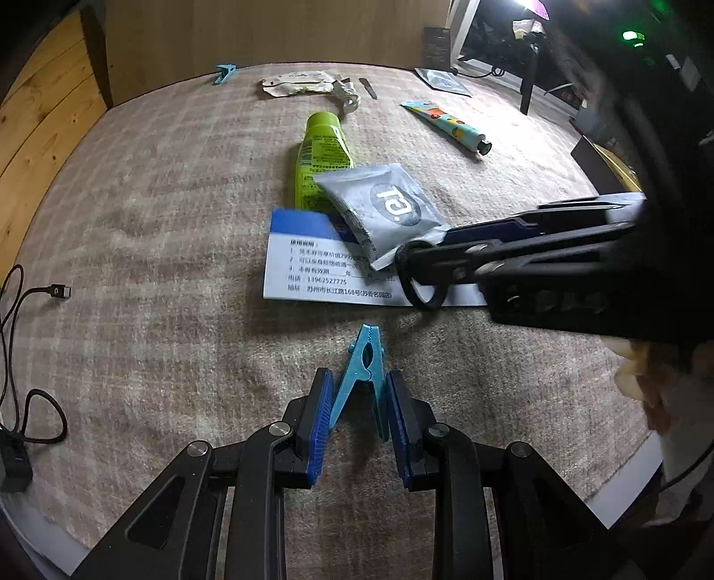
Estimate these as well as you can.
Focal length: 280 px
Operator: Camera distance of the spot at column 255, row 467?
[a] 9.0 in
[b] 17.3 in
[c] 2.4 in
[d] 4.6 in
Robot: c
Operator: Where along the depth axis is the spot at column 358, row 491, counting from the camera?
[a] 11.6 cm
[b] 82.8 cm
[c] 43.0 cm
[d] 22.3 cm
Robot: a
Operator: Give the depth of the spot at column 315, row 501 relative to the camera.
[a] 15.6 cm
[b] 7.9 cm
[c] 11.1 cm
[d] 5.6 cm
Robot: c
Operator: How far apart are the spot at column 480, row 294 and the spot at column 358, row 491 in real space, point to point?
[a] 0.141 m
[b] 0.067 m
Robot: a
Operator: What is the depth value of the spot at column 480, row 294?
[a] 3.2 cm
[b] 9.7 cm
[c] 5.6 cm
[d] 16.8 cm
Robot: d
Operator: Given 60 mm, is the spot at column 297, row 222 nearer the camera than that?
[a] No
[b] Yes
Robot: a
